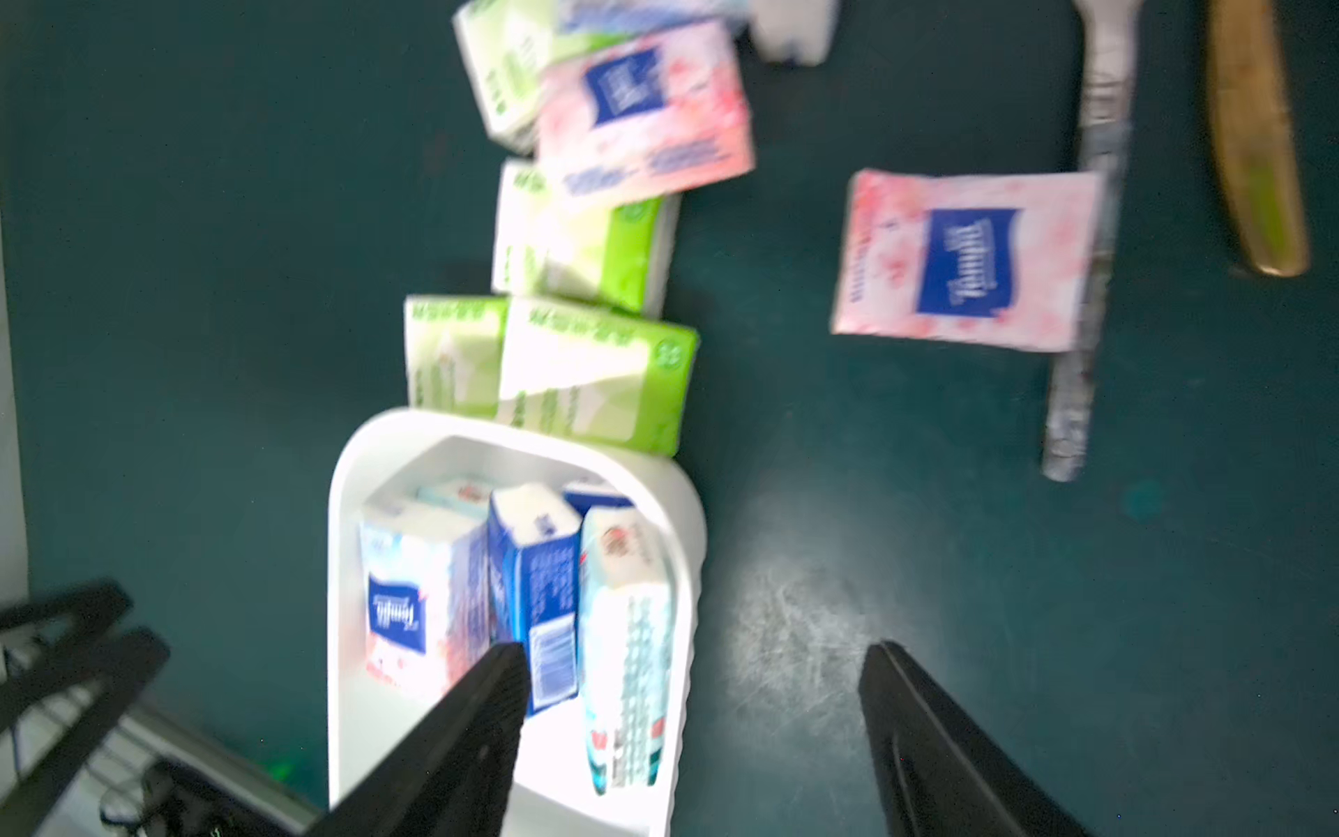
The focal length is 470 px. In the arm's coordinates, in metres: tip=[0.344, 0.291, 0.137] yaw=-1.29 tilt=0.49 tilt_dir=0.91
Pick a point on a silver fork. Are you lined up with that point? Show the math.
Silver fork: at (1069, 413)
Where the gripper would land: (774, 508)
Gap right in the picture ≈ 0.106 m
Gap up in the picture ≈ 0.044 m
Picture right, in the arm's axes = (cos(yaw), sin(yaw)) = (cos(-1.29), sin(-1.29)) = (0.277, -0.961)
Picture up, in the arm's axes = (-sin(yaw), cos(yaw)) = (0.961, 0.277)
Move = gap right × picture right + gap up × picture up = 0.106 × (0.277, -0.961) + 0.044 × (0.961, 0.277) = (0.072, -0.090) m
Target = tip + move = (0.344, 0.291) + (0.072, -0.090) = (0.416, 0.201) m
Distance to move = √(0.072² + (-0.090)²) = 0.115 m
Lined up (within 0.02 m)? 0.115 ≥ 0.02, so no
